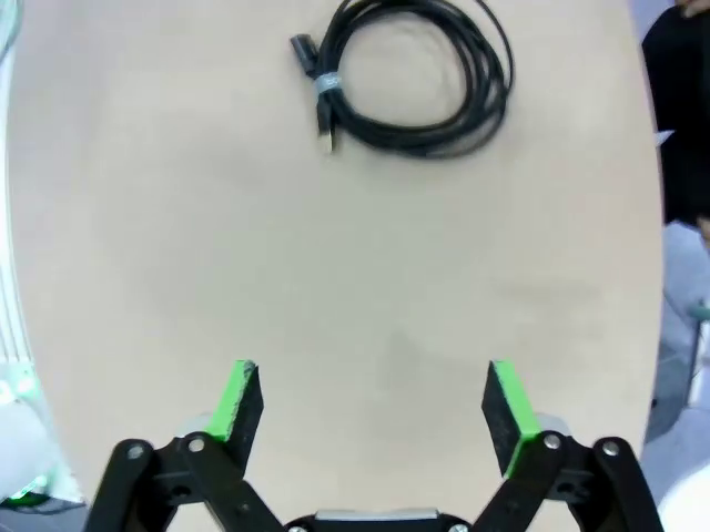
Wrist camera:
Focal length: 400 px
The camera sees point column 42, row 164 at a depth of 267 millimetres.
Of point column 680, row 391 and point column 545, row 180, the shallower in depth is point column 545, row 180.
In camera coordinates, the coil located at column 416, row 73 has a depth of 270 millimetres.
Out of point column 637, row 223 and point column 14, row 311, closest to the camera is point column 637, row 223.
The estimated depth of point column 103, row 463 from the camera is 304 millimetres.
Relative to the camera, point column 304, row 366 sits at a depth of 297 millimetres.
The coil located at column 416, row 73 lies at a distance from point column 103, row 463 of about 442 millimetres.
